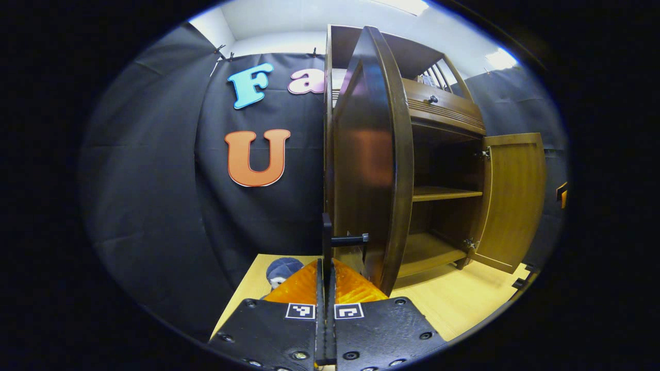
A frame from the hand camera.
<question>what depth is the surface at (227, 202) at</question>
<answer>roughly 66.4 cm</answer>
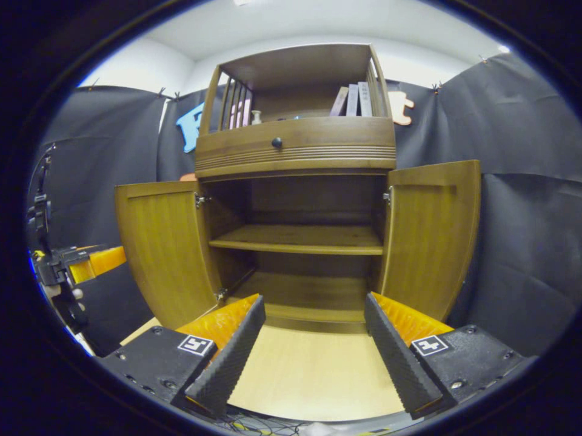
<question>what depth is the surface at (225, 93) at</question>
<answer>roughly 58.2 cm</answer>
